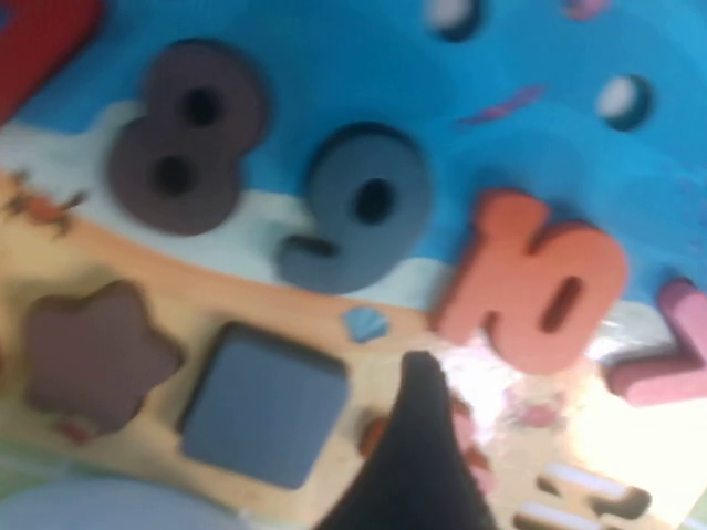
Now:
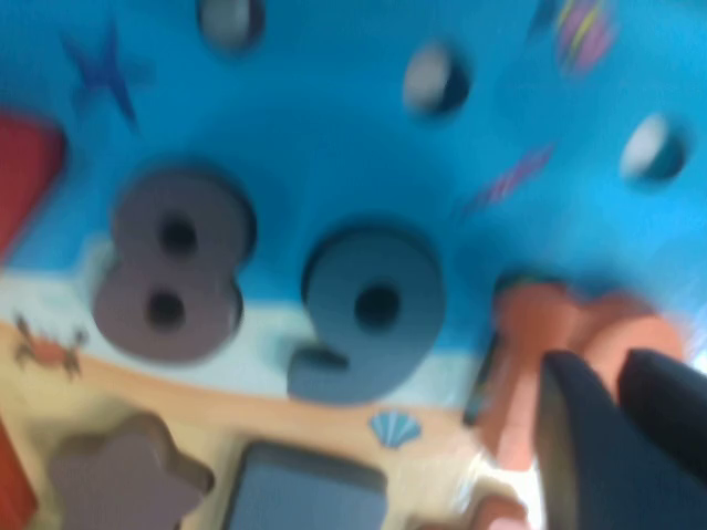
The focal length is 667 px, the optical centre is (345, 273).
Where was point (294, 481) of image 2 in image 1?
[268, 362]
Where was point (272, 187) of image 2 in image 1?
[293, 76]
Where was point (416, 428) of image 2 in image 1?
[385, 326]
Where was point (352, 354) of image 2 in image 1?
[344, 243]
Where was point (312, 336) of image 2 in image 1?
[307, 225]
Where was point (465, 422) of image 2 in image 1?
[429, 325]
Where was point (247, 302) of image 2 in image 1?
[252, 184]
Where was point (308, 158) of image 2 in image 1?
[331, 53]
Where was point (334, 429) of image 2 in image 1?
[309, 320]
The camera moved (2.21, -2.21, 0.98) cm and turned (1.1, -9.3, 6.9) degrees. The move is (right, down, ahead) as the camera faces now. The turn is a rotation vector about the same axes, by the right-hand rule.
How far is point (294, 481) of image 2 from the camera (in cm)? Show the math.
In image 1: (268, 362)
Lens distortion: small
With the camera's turn undone = (268, 362) rotated by (-1.1, 9.3, -6.9) degrees = (388, 377)
Shift in y = 377 - 481 = -104 px
Pixels from centre = 377 - 273 = 104 px
Depth = (focal length * move down - pixels from centre * move ahead) / shift = (667 * (-2.21) - 104 * 0.98) / (-104) = (-1474.07 - 101.92) / (-104) = -1575.99 / (-104) = 15.2 cm
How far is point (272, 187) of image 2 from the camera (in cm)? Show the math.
In image 1: (293, 76)
Lens distortion: small
With the camera's turn undone = (293, 76) rotated by (-1.1, 9.3, -6.9) degrees = (379, 91)
Shift in x = 379 - 272 = 107 px
Pixels from centre = 379 - 345 = 34 px
Depth = (focal length * move right - pixels from centre * move ahead) / shift = (667 * 2.21 - 34 * 0.98) / 107 = (1474.07 - 33.32) / 107 = 1440.75 / 107 = 13.5 cm
